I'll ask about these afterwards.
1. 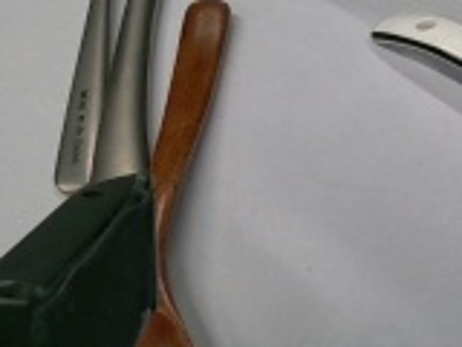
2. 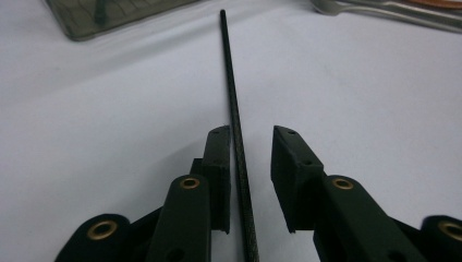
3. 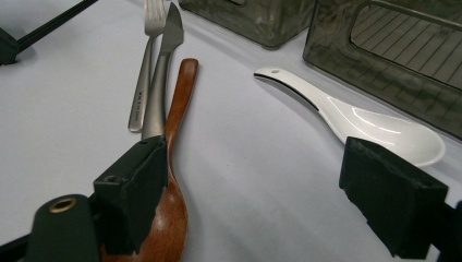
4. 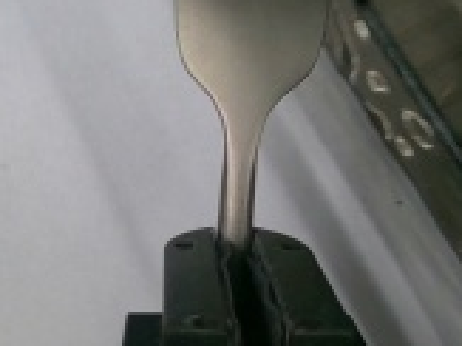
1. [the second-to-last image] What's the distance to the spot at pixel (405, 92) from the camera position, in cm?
It's 15.6 cm away.
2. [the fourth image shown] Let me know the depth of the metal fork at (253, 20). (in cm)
9.3 cm, roughly.
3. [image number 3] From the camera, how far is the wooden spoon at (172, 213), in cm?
I'd say 11.9 cm.
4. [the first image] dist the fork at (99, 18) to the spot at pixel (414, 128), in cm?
My estimate is 12.0 cm.
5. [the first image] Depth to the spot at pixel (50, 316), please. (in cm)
It's roughly 6.5 cm from the lens.
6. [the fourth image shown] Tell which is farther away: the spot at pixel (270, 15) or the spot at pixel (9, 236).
The spot at pixel (9, 236), it's more distant.
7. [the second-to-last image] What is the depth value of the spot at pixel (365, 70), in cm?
It's 16.8 cm away.
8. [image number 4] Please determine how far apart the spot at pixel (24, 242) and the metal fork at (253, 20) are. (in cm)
Roughly 9.4 cm.
